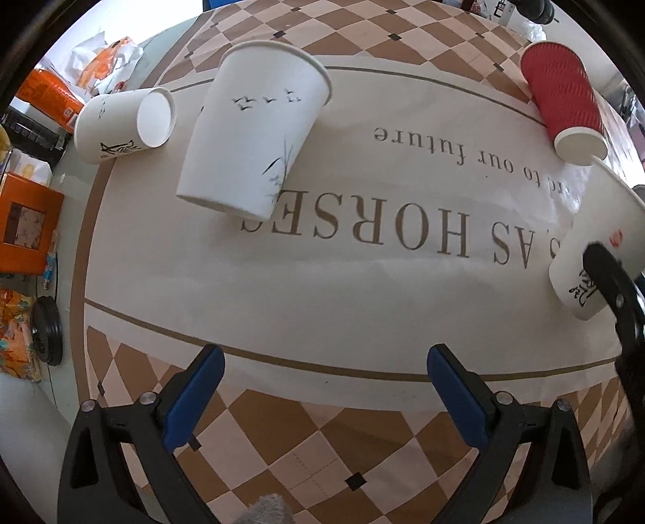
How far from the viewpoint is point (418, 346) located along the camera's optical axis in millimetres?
132

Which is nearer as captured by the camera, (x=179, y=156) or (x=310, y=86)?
(x=310, y=86)

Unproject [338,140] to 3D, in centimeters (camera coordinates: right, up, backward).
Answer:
(0.9, 8.8, -14.9)

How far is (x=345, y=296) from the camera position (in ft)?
0.453

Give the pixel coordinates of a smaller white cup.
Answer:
[125, 125]

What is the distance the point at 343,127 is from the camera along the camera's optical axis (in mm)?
149

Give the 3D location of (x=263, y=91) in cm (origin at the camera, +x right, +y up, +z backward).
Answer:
(-2.8, 8.5, -9.0)

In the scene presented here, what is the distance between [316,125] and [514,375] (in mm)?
223

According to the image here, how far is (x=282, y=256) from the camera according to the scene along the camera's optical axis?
0.471ft

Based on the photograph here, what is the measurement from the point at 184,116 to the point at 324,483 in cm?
31.7

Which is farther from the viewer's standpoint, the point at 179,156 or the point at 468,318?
the point at 179,156

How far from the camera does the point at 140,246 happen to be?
154mm

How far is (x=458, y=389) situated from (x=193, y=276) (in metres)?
0.160

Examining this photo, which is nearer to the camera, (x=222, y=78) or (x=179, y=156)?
(x=222, y=78)

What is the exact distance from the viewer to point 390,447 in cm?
12.6

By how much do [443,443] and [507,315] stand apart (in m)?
0.096

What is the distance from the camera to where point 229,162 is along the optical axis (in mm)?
96

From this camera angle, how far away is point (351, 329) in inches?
5.36

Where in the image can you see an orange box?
(24,226)
